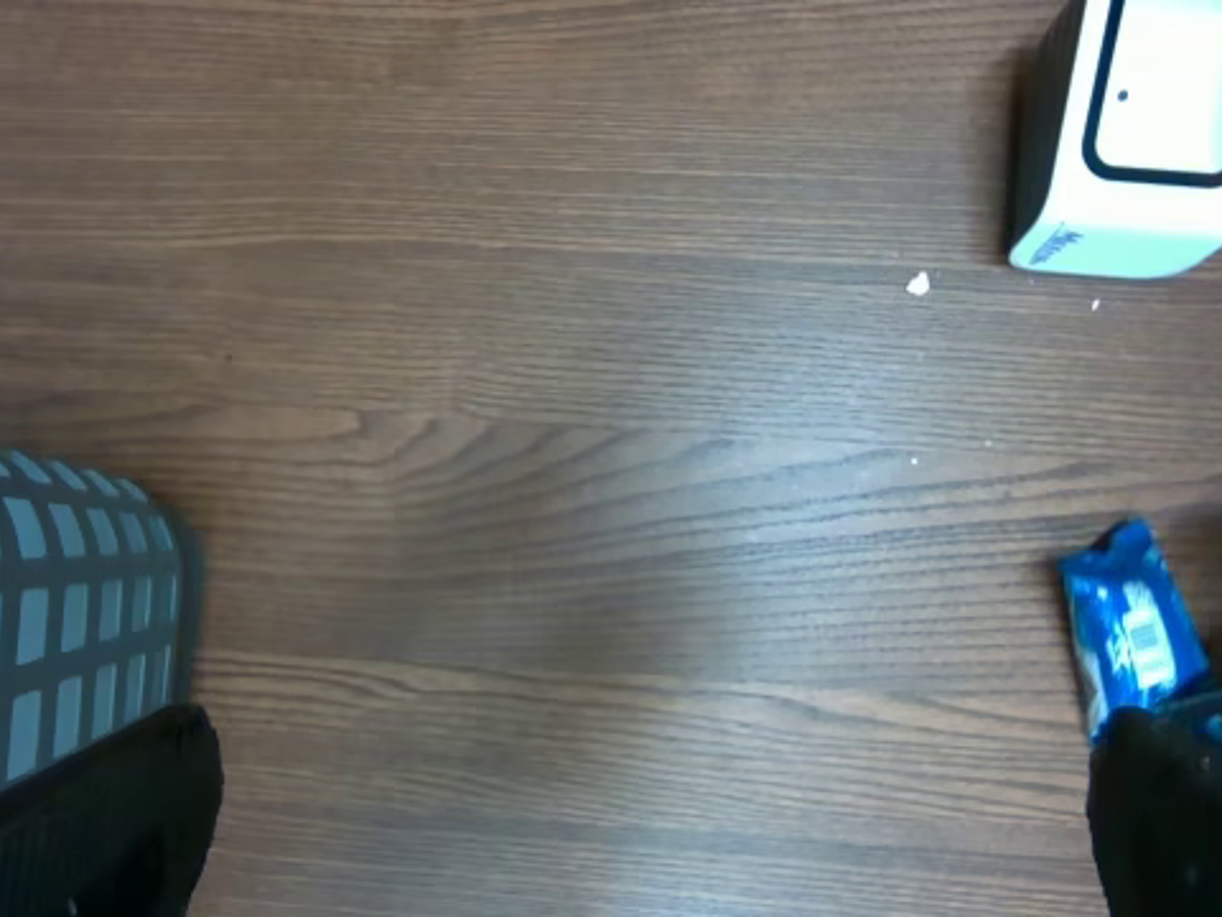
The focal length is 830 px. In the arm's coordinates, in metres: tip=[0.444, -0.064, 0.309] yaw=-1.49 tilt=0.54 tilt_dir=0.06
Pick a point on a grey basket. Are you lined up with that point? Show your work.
Grey basket: at (8, 561)
Going straight down, the gripper lands at: (632, 586)
Offset right in the image ≈ -0.196 m
Offset up in the image ≈ 0.016 m
Image right, in the arm's axes = (cos(yaw), sin(yaw)) = (cos(-1.49), sin(-1.49)) = (0.081, -0.997)
Image up, in the arm's axes = (-sin(yaw), cos(yaw)) = (0.997, 0.081)
Move = offset right × image right + offset up × image up = -0.196 × (0.081, -0.997) + 0.016 × (0.997, 0.081) = (0.000, 0.197) m
New position = tip + move = (0.444, -0.064) + (0.000, 0.197) = (0.444, 0.133) m
Length of the move = √(0.000² + 0.197²) = 0.197 m
Lined up (within 0.02 m)? 0.197 ≥ 0.02, so no
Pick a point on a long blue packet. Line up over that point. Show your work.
Long blue packet: at (1139, 650)
Going straight down, the gripper lands at: (632, 586)
Offset right in the image ≈ 0.230 m
Offset up in the image ≈ -0.025 m
Image right, in the arm's axes = (cos(yaw), sin(yaw)) = (cos(-1.49), sin(-1.49)) = (0.081, -0.997)
Image up, in the arm's axes = (-sin(yaw), cos(yaw)) = (0.997, 0.081)
Move = offset right × image right + offset up × image up = 0.230 × (0.081, -0.997) + (-0.025) × (0.997, 0.081) = (-0.006, -0.231) m
New position = tip + move = (0.444, -0.064) + (-0.006, -0.231) = (0.438, -0.295) m
Length of the move = √((-0.006)² + (-0.231)²) = 0.231 m
Lined up before the move (within 0.02 m)? 0.231 ≥ 0.02, so no
